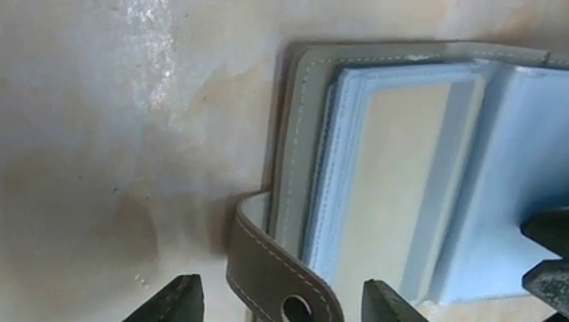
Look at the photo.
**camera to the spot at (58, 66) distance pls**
Roughly 11.8 centimetres.

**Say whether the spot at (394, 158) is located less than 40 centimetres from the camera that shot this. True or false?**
true

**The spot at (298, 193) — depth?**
It's 16.4 centimetres away.

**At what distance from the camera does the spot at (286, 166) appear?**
Somewhere near 15.9 centimetres.

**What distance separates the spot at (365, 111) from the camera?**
16.2 centimetres from the camera.

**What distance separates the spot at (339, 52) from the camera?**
The depth is 15.6 centimetres.

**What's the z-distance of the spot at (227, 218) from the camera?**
15.9 centimetres.

